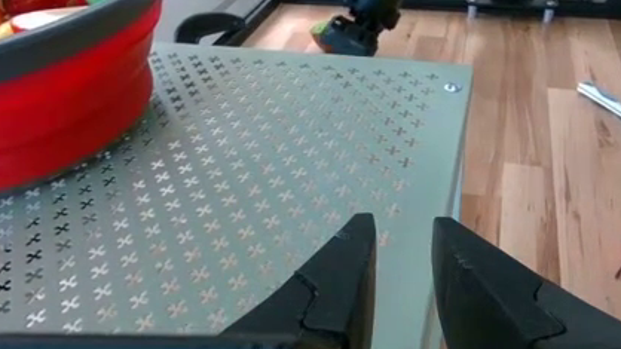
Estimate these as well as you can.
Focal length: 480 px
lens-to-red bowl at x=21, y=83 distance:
187 millimetres
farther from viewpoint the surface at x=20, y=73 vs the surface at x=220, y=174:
the surface at x=220, y=174
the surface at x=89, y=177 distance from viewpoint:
240 millimetres
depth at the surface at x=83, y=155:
239 millimetres
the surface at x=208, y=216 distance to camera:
212 millimetres
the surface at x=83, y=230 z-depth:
212 millimetres
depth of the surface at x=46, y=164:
227 millimetres
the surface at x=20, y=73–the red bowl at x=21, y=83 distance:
5 millimetres
